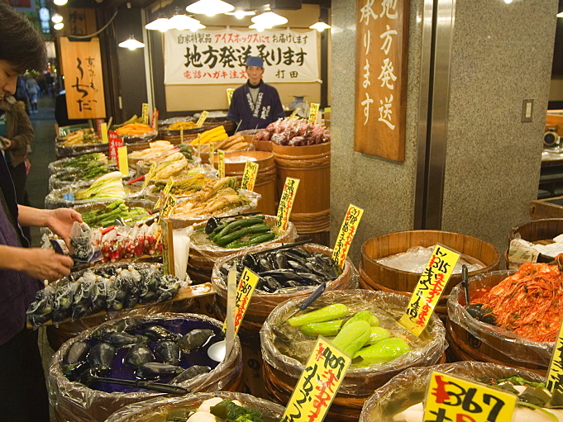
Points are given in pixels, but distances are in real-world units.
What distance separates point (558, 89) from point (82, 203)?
1567 centimetres

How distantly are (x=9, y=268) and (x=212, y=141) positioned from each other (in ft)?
16.7

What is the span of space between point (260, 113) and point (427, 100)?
510 centimetres

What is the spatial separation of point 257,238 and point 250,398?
5.31 ft

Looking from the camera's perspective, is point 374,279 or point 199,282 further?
point 199,282

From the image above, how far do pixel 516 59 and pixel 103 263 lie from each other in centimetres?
322

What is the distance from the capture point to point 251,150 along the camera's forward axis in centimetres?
662

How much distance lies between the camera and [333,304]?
2.35 m

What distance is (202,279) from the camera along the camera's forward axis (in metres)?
3.14

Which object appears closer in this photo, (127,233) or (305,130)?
(127,233)

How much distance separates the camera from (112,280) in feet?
8.05

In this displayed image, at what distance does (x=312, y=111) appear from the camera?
6.99 metres

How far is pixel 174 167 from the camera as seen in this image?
5.38m

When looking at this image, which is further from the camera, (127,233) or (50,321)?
(127,233)

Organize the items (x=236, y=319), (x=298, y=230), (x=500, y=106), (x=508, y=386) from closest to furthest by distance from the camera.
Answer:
(x=508, y=386)
(x=236, y=319)
(x=500, y=106)
(x=298, y=230)

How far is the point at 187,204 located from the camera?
13.6 feet

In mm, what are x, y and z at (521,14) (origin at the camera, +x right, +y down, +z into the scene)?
(1767, -1447, 3670)

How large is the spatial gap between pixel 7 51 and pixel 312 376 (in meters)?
1.74

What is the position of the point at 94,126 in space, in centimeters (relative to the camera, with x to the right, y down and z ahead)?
(-438, -197, 1230)

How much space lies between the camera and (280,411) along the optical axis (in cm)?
168

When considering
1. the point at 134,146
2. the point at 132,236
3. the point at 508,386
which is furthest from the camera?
the point at 134,146

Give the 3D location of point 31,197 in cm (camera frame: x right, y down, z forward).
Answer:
(-467, -24, 979)

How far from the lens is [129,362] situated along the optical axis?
2.03 meters
